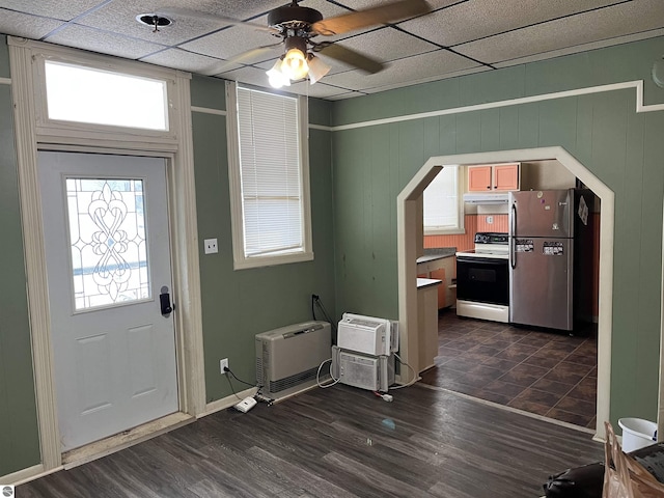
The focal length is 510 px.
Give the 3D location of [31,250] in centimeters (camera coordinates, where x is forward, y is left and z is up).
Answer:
(303, 179, -1)

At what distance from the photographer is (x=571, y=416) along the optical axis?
3797 mm

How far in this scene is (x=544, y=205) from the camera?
19.7 feet

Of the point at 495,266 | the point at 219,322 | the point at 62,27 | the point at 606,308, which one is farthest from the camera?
the point at 495,266

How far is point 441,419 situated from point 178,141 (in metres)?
2.83

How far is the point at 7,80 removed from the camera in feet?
9.55

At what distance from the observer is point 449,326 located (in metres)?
6.58

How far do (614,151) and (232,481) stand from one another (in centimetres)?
318

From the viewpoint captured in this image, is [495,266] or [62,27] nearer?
[62,27]

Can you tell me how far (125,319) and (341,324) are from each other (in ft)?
6.03

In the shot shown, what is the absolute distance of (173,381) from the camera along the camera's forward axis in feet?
13.0

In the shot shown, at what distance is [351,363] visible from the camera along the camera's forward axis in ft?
14.7

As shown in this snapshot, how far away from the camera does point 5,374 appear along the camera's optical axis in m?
2.97

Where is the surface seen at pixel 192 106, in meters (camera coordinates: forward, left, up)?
(3.80, 1.04, 1.07)

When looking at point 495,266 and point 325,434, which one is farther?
point 495,266

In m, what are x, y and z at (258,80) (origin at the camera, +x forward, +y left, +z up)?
(4.05, 0.58, 1.34)

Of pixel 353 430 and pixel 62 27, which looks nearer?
pixel 62 27

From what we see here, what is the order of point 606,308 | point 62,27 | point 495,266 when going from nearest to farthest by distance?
1. point 62,27
2. point 606,308
3. point 495,266

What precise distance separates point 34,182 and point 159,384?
67.1 inches

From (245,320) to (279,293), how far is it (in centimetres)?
42

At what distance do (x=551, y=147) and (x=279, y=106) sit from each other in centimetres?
226

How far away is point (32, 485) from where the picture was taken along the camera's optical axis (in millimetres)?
3002

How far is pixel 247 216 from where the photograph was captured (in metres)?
4.26
